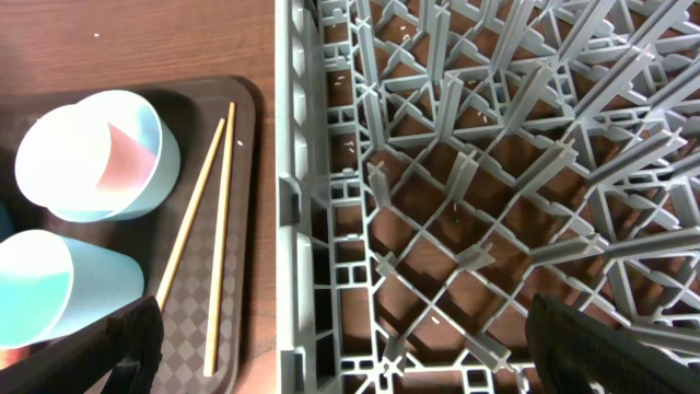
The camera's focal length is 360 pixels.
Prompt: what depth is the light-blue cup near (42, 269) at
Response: 10.7 inches.

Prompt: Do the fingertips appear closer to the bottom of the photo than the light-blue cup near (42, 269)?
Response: Yes.

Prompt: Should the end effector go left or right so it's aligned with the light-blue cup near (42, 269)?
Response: Left.

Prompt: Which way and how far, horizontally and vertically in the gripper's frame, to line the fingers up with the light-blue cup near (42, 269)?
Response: Left by 9.3 inches / down by 3.7 inches.

